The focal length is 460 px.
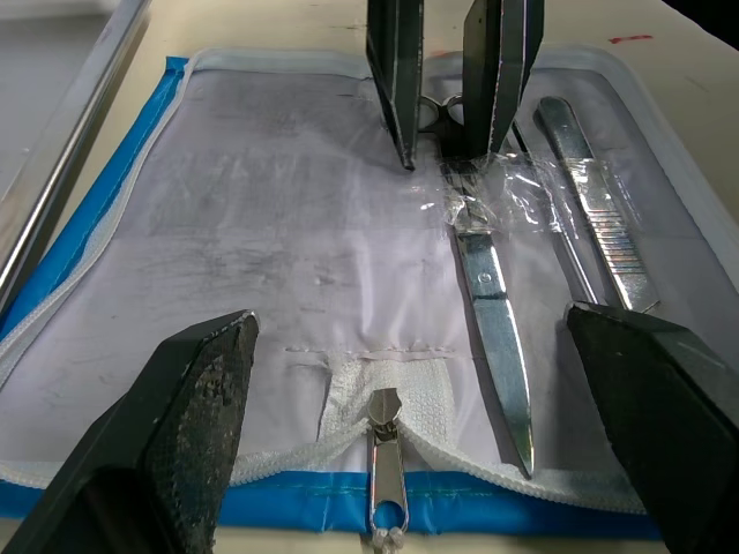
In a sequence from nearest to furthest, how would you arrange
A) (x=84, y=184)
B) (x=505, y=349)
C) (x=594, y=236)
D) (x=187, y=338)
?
(x=187, y=338), (x=505, y=349), (x=594, y=236), (x=84, y=184)

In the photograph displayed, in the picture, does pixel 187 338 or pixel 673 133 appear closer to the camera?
pixel 187 338

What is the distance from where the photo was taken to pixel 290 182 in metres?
0.13

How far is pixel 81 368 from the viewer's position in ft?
0.30

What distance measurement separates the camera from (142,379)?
64 mm

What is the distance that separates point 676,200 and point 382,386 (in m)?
0.10

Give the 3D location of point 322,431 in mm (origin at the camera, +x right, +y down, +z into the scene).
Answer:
(-9, 29, 84)

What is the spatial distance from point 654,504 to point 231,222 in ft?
0.35

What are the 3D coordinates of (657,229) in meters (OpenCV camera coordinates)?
(0.073, -0.012, 0.113)

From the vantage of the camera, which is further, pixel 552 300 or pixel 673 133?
pixel 673 133

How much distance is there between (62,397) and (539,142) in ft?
0.47

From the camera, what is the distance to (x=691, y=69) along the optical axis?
0.579 ft

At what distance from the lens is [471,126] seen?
0.14 m

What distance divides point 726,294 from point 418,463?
8.0 cm

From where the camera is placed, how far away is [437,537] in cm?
7.5

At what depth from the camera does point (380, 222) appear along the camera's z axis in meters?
0.12

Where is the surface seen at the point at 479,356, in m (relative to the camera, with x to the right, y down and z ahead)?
(0.023, 0.016, 0.093)

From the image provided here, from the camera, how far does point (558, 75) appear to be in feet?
0.55

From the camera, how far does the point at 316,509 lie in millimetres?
78

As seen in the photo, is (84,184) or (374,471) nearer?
(374,471)

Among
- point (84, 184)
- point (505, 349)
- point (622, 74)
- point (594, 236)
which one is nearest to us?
point (505, 349)

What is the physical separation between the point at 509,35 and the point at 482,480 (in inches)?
4.46

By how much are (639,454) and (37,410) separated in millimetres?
109
